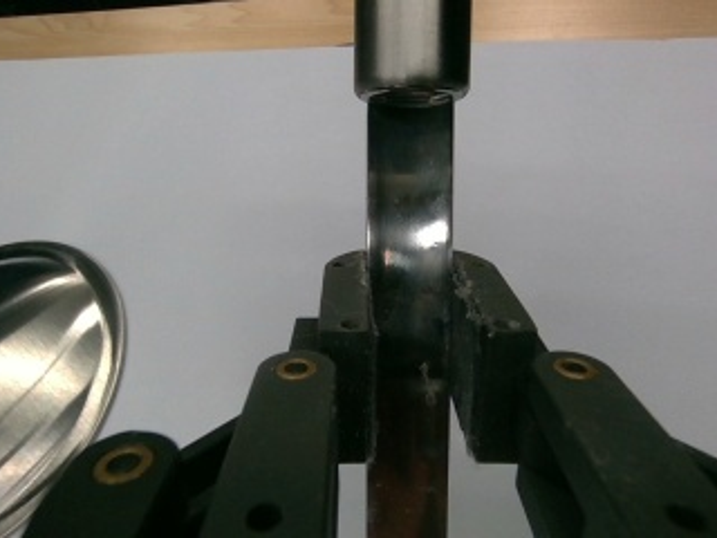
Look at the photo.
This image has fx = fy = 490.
The spot at pixel (538,34) lies at roughly 0.289 metres from the camera.
The difference in camera distance, the spot at pixel (225,59) minus the spot at pixel (377,84), is 0.218 metres.
Between the spatula shaft at (408,294) and the spot at pixel (561,113), the one that comes first in depth is the spatula shaft at (408,294).
Measured point to point, the spatula shaft at (408,294) and the spot at pixel (377,84) are 0.037 metres apart.
Looking at the spot at pixel (520,453) and the spot at pixel (106,288), the one further back is the spot at pixel (106,288).
In this image, the depth of the spot at pixel (554,341) is roughly 0.177 metres.
